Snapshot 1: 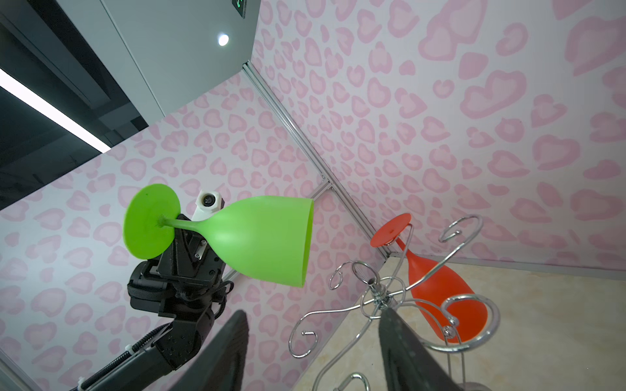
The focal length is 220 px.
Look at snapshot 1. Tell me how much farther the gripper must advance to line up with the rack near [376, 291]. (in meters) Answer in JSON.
{"result_m": 0.11}
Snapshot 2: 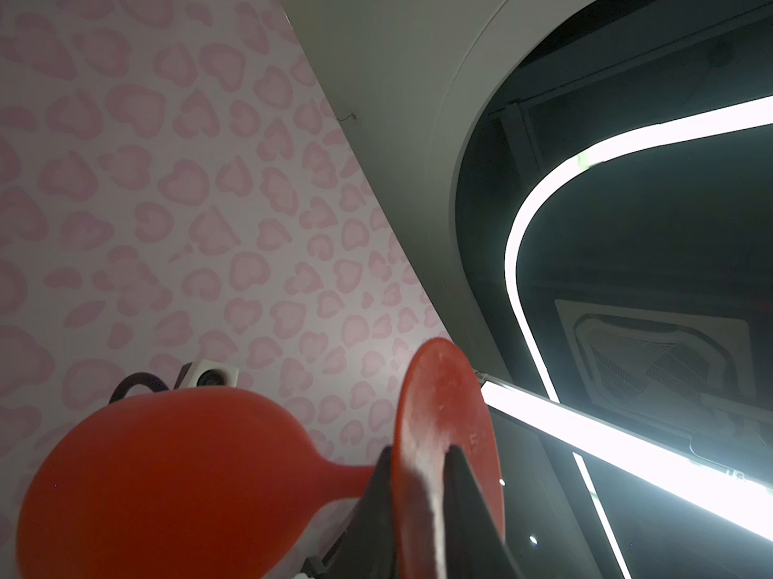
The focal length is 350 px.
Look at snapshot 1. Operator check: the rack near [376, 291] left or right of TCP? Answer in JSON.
{"result": "right"}
